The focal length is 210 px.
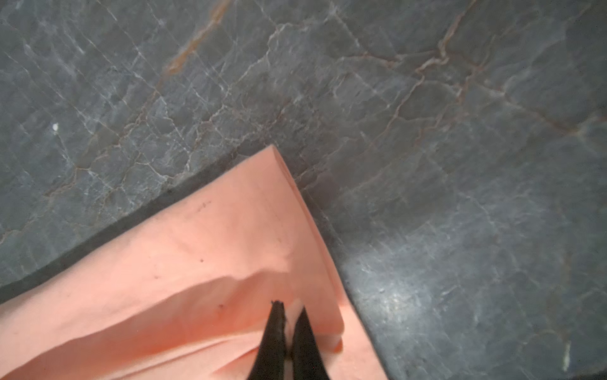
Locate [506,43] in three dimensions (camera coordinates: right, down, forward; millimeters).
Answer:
(93, -59, 92)

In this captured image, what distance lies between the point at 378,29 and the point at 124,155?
149 mm

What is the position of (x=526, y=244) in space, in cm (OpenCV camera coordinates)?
(11.2, 2.4, 10.0)

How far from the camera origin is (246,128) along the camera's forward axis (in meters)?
0.112

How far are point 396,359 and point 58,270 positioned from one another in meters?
0.217

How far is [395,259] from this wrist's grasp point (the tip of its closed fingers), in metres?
0.060

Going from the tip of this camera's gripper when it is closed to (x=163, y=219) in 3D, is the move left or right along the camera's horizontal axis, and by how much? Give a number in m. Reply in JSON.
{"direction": "left", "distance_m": 0.073}

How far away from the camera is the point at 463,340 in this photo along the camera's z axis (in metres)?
0.110

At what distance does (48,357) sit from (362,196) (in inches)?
9.11

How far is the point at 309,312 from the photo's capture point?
11.4cm

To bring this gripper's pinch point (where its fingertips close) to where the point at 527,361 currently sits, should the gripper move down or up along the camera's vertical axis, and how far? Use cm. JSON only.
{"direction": "down", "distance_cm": 2.9}

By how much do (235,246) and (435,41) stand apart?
0.135 metres

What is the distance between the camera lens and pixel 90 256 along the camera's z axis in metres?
0.135

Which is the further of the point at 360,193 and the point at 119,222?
the point at 119,222

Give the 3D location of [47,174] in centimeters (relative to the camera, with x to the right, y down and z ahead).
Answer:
(-15.3, -0.9, 13.3)

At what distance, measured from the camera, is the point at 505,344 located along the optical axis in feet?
0.351

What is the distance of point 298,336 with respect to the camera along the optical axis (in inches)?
2.81

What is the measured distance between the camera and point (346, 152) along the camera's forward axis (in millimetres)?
107

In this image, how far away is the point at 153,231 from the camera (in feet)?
0.409

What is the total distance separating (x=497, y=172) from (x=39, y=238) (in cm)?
26.8

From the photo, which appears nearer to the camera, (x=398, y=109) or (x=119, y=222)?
(x=398, y=109)

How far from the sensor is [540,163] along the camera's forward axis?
9.5cm

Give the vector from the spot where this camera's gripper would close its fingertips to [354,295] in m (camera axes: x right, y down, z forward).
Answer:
(0.036, 0.003, 0.021)

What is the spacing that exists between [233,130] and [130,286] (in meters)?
0.110
